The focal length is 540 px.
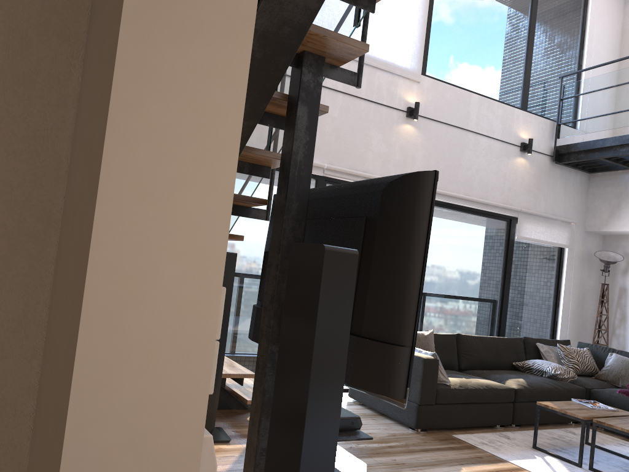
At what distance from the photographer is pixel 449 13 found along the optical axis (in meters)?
5.95

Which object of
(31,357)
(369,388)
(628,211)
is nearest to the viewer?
(31,357)

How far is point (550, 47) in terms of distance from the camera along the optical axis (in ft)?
22.1

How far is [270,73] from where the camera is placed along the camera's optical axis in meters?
1.84

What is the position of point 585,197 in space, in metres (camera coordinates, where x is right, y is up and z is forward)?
(3.48, 0.60, 7.00)

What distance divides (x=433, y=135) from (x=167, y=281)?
5.57 meters

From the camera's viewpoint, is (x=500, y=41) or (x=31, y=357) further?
(x=500, y=41)

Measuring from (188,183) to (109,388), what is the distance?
20 centimetres

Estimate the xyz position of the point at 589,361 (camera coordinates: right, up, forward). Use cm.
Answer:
(287, -122, 569)

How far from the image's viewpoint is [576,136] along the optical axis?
6.90 m

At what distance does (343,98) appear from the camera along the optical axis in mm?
5229

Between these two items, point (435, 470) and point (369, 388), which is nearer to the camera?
point (369, 388)

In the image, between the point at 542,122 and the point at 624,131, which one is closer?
the point at 542,122

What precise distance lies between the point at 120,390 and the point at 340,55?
189 cm

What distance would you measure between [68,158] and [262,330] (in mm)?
1404

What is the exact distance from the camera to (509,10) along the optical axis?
638cm

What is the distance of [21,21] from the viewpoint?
81cm

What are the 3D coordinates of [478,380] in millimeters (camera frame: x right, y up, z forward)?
(1416, -1169, 4693)

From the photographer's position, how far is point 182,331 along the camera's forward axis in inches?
20.7

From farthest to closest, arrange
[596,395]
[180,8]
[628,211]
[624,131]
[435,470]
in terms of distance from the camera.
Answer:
[624,131]
[628,211]
[596,395]
[435,470]
[180,8]

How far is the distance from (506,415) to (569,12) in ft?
17.0

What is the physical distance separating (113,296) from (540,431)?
4.92 meters

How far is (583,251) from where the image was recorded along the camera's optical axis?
7.01 m
